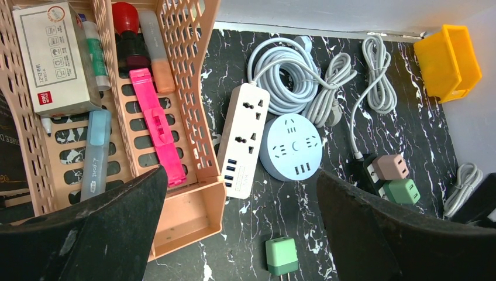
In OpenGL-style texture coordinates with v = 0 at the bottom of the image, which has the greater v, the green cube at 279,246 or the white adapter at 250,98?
The white adapter.

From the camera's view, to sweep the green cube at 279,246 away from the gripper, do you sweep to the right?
Yes.

